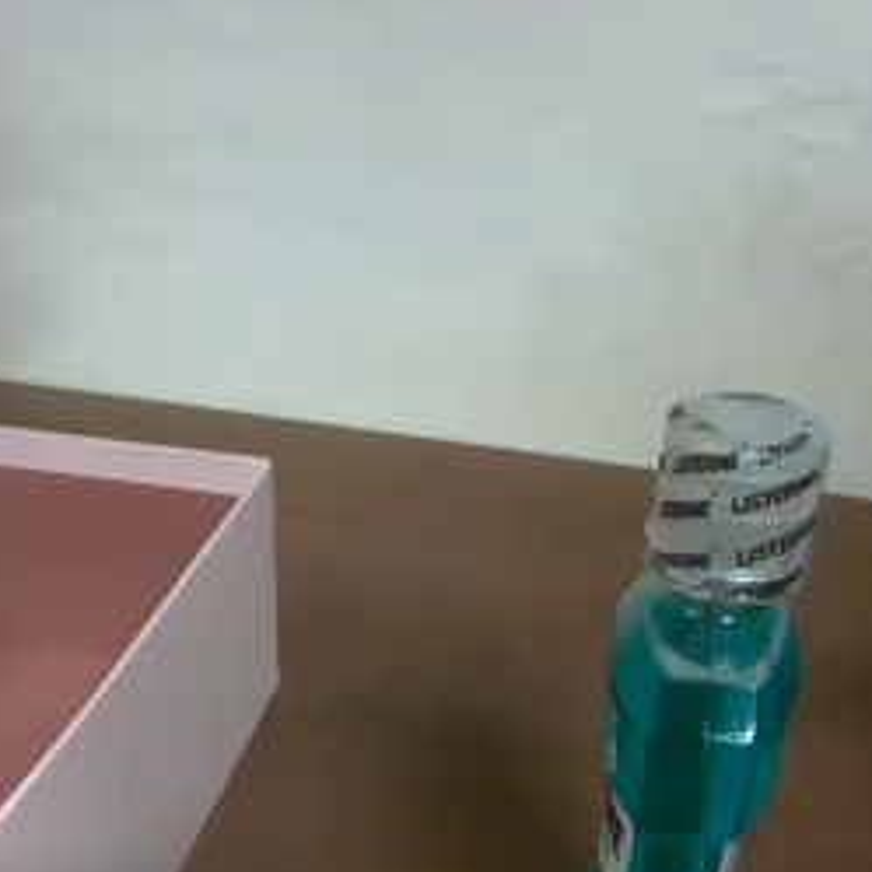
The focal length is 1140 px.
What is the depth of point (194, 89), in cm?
58.4
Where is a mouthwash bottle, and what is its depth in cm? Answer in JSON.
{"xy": [705, 674], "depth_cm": 21.2}
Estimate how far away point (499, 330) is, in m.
0.611
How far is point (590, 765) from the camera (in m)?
0.402
